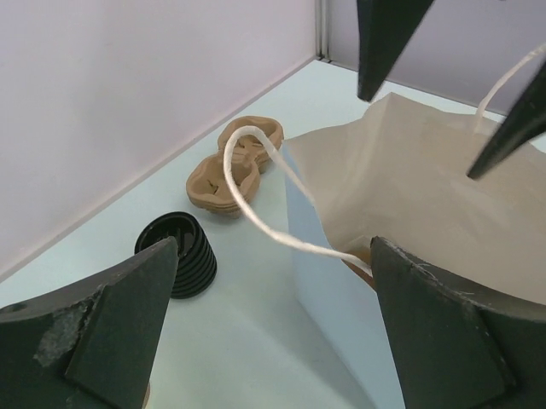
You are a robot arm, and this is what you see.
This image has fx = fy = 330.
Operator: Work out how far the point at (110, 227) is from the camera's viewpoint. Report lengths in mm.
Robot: About 566 mm
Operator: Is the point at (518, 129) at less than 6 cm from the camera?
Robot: Nope
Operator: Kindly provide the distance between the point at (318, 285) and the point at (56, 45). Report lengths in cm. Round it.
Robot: About 48 cm
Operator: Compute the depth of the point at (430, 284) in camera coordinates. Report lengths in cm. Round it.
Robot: About 9 cm
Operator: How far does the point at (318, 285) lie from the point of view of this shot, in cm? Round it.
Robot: About 32 cm
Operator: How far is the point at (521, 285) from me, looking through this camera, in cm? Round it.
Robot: About 27 cm
